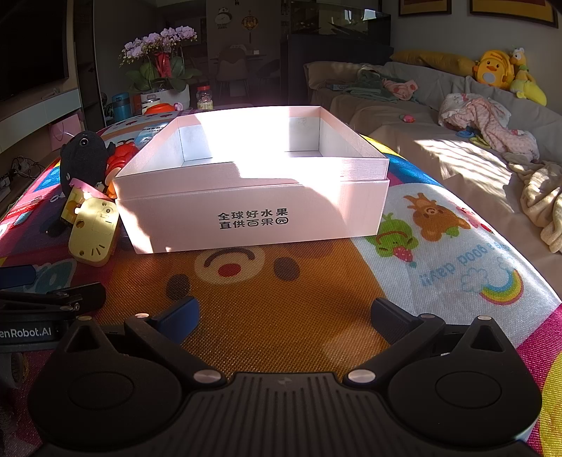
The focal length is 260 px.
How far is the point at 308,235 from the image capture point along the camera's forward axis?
19.9cm

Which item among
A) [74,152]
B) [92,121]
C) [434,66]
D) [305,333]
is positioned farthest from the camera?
[92,121]

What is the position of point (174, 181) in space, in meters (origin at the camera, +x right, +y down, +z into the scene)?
(-0.072, -0.036, 0.158)

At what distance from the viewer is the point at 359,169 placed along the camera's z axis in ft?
0.572

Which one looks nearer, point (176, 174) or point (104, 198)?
point (176, 174)

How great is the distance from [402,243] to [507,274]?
0.099m

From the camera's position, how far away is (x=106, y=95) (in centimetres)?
214.0

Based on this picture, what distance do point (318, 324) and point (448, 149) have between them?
2.704 feet

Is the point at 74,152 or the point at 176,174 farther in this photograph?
the point at 74,152

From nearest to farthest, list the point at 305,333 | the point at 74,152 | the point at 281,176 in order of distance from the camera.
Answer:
the point at 305,333
the point at 281,176
the point at 74,152

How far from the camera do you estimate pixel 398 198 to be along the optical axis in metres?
0.247

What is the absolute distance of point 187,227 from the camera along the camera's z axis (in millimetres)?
179

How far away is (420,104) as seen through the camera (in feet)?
4.363

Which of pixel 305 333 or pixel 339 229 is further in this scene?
pixel 339 229

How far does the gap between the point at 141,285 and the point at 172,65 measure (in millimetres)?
1269

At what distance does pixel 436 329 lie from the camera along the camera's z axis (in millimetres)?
74

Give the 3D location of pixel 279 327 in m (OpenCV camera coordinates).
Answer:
(-0.003, 0.051, 0.142)

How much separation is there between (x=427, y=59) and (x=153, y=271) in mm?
1936

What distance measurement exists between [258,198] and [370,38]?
262.1cm

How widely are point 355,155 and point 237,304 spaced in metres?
0.167

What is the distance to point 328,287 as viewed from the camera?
16.6cm

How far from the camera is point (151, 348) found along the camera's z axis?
6.5 cm

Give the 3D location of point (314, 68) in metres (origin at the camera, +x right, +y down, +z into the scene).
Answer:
(0.233, -1.298, 1.718)
